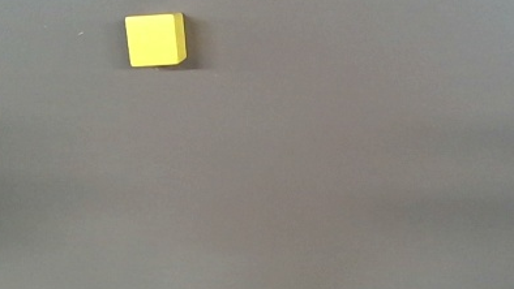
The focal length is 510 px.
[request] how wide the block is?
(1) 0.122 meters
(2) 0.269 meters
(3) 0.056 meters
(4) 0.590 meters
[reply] 3
